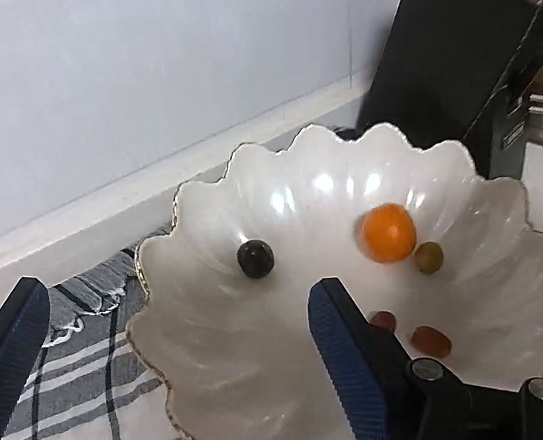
I'd like to know the distance between the surface at (355, 75) and the surface at (394, 74). Measure in cm. Answer in JSON.
Answer: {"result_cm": 9.3}
Identify the one closer to the camera: the surface at (394, 74) or the surface at (355, 75). Answer in JSON.
Answer: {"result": "surface at (394, 74)"}
Which sits further from the lens, the surface at (176, 164) or the surface at (117, 104)? Answer in JSON.
Answer: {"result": "surface at (176, 164)"}
Work out how far the surface at (372, 275) is from the camera's viewpoint. Measure in cm. Answer in JSON.
Answer: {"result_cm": 32.4}
Tell me if the surface at (396, 278) is beyond 60 centimetres from the camera. Answer in JSON.
Answer: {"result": false}
Estimate the camera's range to the surface at (346, 164). Measure in cm. Answer in JSON.
Answer: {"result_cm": 35.6}
